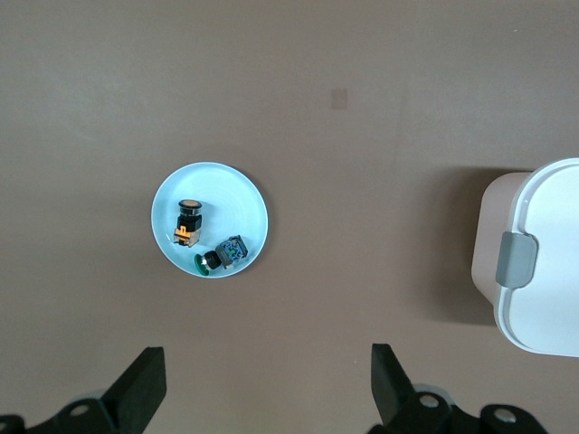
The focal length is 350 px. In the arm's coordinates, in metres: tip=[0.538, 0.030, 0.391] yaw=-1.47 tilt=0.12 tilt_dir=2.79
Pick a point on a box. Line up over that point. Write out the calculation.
Box: pixel (543, 262)
Where the gripper would land: (299, 210)
Error right in the picture ≈ 0.290 m
Error up in the picture ≈ -0.039 m
Picture right, in the arm's axes = (cos(yaw), sin(yaw)) = (cos(-1.47), sin(-1.47)) = (0.101, -0.995)
Picture up, in the arm's axes = (-sin(yaw), cos(yaw)) = (0.995, 0.101)
Move = error right × picture right + error up × picture up = 0.290 × (0.101, -0.995) + (-0.039) × (0.995, 0.101) = (-0.010, -0.292) m
New position = tip + move = (0.538, 0.030) + (-0.010, -0.292) = (0.528, -0.262) m
Length of the move = √((-0.010)² + (-0.292)²) = 0.292 m
Lined up before moving (within 0.02 m)? 0.292 ≥ 0.02, so no
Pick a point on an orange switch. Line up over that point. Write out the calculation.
Orange switch: pixel (187, 221)
Where the gripper would land: (299, 210)
Error right in the picture ≈ -0.168 m
Error up in the picture ≈ -0.010 m
Picture right, in the arm's axes = (cos(yaw), sin(yaw)) = (cos(-1.47), sin(-1.47)) = (0.101, -0.995)
Picture up, in the arm's axes = (-sin(yaw), cos(yaw)) = (0.995, 0.101)
Move = error right × picture right + error up × picture up = -0.168 × (0.101, -0.995) + (-0.010) × (0.995, 0.101) = (-0.027, 0.166) m
New position = tip + move = (0.538, 0.030) + (-0.027, 0.166) = (0.511, 0.196) m
Length of the move = √((-0.027)² + 0.166²) = 0.168 m
Lined up before moving (within 0.02 m)? 0.168 ≥ 0.02, so no
